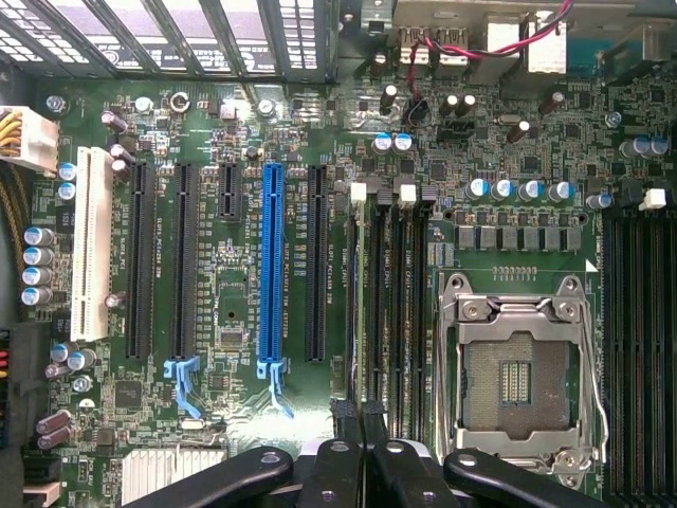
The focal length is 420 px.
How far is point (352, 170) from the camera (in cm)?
20.0
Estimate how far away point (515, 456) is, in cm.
19.3
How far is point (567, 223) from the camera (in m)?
0.202
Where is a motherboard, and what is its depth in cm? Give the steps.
Location: (302, 249)
Opposite edges: (24, 294), (606, 282)
Size in the image = √((606 - 24)² + (294 - 282)²) = 582 px
Actual size ≈ 27.3 cm
Depth = focal length · actual size / size in the image = 420 · 27.3 / 582 = 19.7 cm
